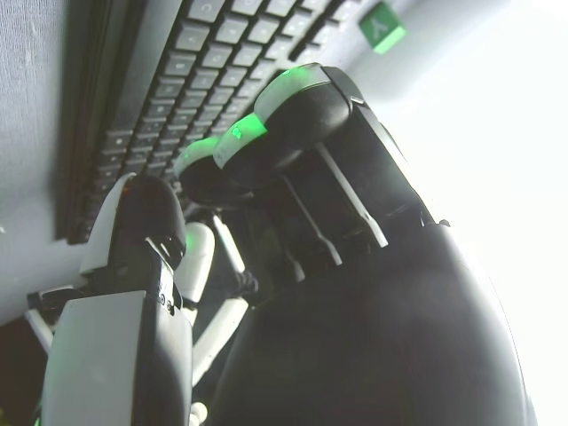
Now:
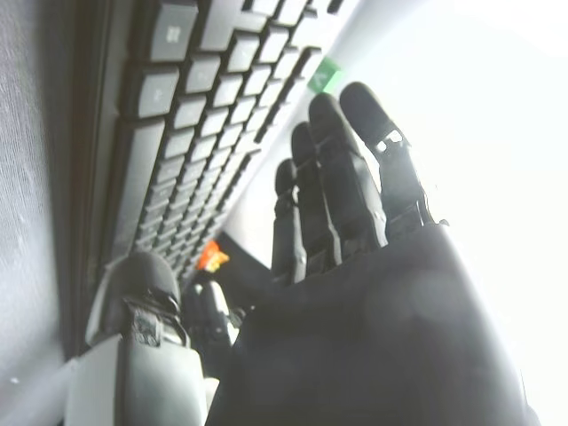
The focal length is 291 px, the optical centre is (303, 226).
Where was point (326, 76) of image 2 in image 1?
[386, 28]
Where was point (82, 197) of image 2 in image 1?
[97, 31]
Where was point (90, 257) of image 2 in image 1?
[94, 113]
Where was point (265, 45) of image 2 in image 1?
out of view
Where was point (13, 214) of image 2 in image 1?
[26, 19]
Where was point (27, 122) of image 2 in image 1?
out of view
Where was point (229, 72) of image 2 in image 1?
out of view
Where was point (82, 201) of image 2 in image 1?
[96, 37]
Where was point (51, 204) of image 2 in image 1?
[67, 30]
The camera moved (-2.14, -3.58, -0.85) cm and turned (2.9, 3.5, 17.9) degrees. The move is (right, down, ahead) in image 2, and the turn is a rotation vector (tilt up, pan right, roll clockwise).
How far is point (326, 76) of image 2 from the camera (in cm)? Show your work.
Same point in image 1: (386, 28)
Lens distortion: small
Corrected for the turn = (386, 28) rotated by (-2.9, -3.5, -17.9) degrees = (305, 38)
Shift in y = 38 - 76 = -38 px
Pixels from centre = 38 - 226 = -188 px
Depth = (focal length × move down - pixels from centre × move ahead) / shift = (291 × (-3.58) - (-188) × (-0.85)) / (-38) = (-1041.78 - 159.8) / (-38) = -1201.58 / (-38) = 31.6 cm
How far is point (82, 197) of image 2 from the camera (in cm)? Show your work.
Same point in image 1: (97, 31)
Lens distortion: small
Corrected for the turn = (97, 31) rotated by (-2.9, -3.5, -17.9) degrees = (25, 118)
Shift in y = 118 - 197 = -79 px
Pixels from centre = 118 - 226 = -108 px
Depth = (focal length × move down - pixels from centre × move ahead) / shift = (291 × (-3.58) - (-108) × (-0.85)) / (-79) = (-1041.78 - 91.8) / (-79) = -1133.58 / (-79) = 14.3 cm
